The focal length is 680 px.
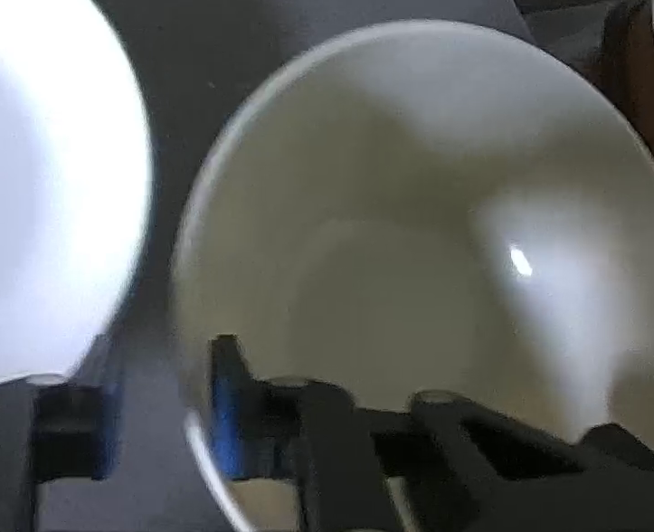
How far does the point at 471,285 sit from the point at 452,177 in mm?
36

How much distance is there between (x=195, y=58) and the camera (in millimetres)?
226

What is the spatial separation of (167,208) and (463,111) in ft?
0.32

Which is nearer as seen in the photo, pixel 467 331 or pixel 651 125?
pixel 467 331

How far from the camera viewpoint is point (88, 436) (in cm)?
9.7

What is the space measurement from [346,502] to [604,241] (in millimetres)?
154

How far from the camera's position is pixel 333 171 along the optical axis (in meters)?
0.18

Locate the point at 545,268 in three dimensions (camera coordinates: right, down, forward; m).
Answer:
(0.071, 0.002, 0.209)

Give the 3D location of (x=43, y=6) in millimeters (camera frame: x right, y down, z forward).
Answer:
(-85, -79, 182)

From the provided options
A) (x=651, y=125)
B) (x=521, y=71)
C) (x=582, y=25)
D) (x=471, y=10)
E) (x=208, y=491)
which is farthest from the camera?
(x=582, y=25)

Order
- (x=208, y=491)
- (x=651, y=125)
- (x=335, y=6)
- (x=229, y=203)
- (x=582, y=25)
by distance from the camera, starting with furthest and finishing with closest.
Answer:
(x=582, y=25)
(x=651, y=125)
(x=335, y=6)
(x=208, y=491)
(x=229, y=203)

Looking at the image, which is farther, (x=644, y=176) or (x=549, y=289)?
(x=549, y=289)

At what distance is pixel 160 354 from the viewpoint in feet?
0.67

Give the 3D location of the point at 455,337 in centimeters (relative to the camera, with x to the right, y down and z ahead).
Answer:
(4.1, 2.3, 21.2)

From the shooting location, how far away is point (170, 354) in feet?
0.67

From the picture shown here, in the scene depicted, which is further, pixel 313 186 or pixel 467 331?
pixel 467 331

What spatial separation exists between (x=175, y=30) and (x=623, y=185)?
16.1 centimetres

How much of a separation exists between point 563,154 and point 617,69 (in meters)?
0.44

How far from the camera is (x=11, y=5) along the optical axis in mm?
183

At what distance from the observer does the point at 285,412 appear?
0.10 metres

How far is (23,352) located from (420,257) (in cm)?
12.2

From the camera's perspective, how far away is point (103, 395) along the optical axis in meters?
0.10

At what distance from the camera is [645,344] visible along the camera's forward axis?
189 mm
